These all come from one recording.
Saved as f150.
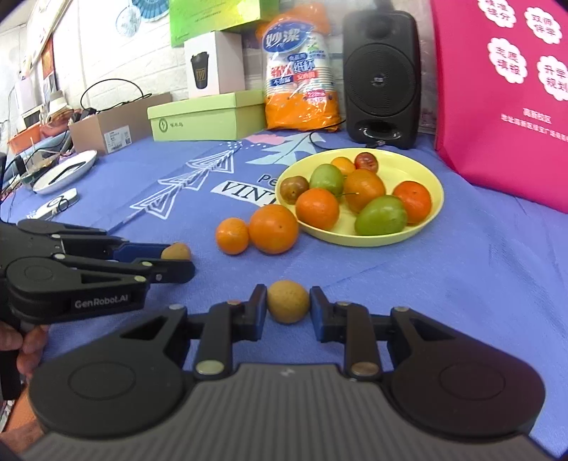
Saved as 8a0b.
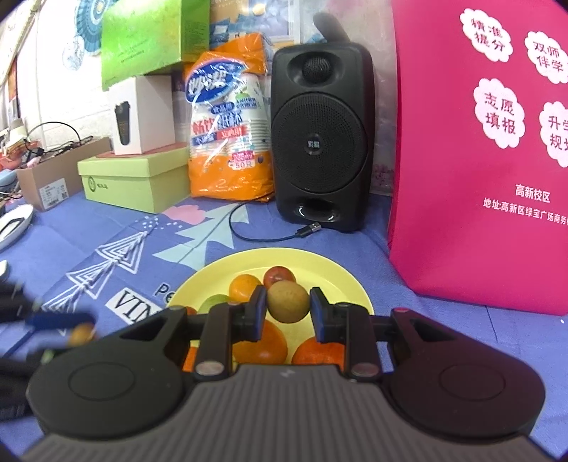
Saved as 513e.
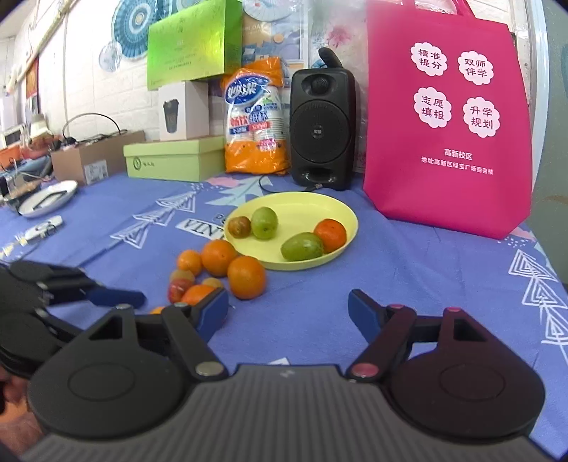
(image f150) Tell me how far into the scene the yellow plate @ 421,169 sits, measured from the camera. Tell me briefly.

28.6 cm.

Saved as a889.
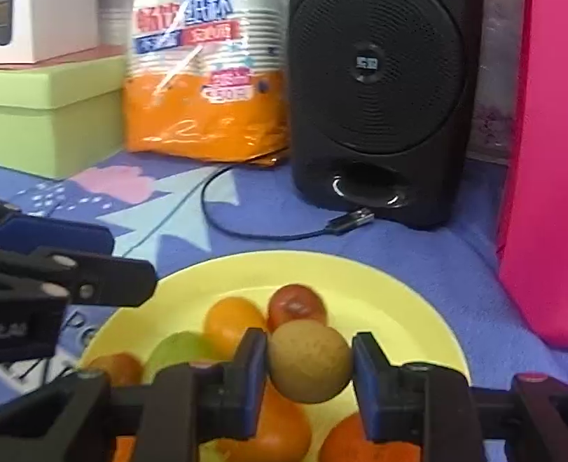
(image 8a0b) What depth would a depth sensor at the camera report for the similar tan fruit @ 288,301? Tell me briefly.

Maybe 12.5 cm.

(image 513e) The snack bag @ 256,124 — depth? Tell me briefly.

The depth is 54.1 cm.

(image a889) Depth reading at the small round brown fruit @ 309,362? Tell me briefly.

Its depth is about 12.5 cm.

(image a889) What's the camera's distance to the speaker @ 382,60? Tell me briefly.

Somewhere near 30.1 cm.

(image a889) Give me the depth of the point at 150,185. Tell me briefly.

Depth: 41.2 cm.

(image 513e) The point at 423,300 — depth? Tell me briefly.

I'd say 24.1 cm.

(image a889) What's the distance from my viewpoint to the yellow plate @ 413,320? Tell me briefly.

It's 25.6 cm away.

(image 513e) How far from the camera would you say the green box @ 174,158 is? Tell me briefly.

I'd estimate 55.5 cm.

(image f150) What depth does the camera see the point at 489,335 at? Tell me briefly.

12.7 cm.

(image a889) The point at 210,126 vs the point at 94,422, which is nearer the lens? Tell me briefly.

The point at 94,422 is closer to the camera.

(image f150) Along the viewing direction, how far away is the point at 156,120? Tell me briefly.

Approximately 54.8 cm.

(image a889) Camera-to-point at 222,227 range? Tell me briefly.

Estimated at 35.1 cm.

